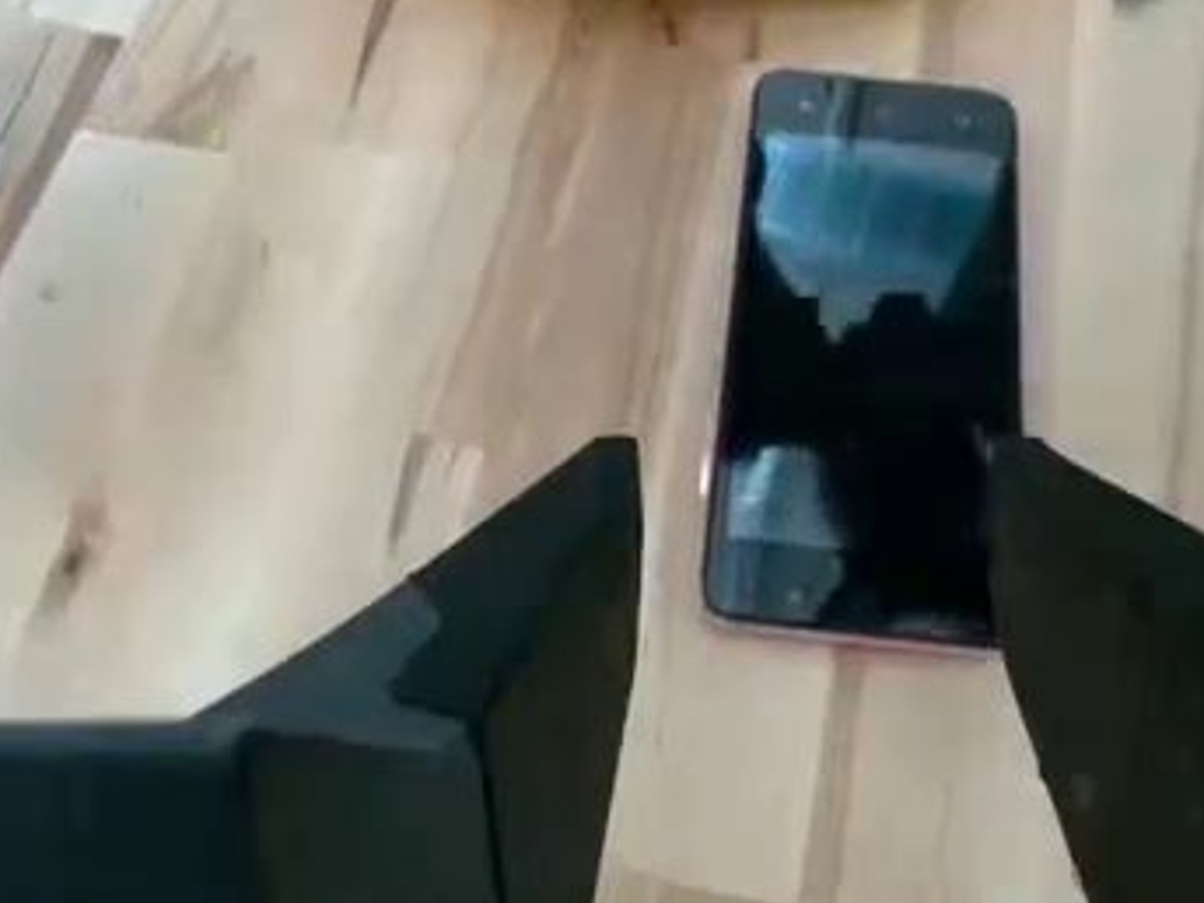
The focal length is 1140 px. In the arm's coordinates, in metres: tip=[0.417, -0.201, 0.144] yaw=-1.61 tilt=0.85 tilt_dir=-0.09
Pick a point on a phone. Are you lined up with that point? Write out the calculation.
Phone: pixel (866, 348)
Where the gripper would land if it went straight down: (725, 721)
Error right in the image ≈ 0.034 m
Error up in the image ≈ 0.085 m
Image right, in the arm's axes = (cos(yaw), sin(yaw)) = (cos(-1.61), sin(-1.61)) = (-0.039, -0.999)
Image up, in the arm's axes = (-sin(yaw), cos(yaw)) = (0.999, -0.039)
Move = error right · image right + error up · image up = 0.034 · (-0.039, -0.999) + 0.085 · (0.999, -0.039) = (0.084, -0.037) m
Target = tip + move = (0.417, -0.201) + (0.084, -0.037) = (0.501, -0.238) m
Length of the move = √(0.084² + (-0.037)²) = 0.092 m
Lined up (within 0.02 m)? 0.092 ≥ 0.02, so no
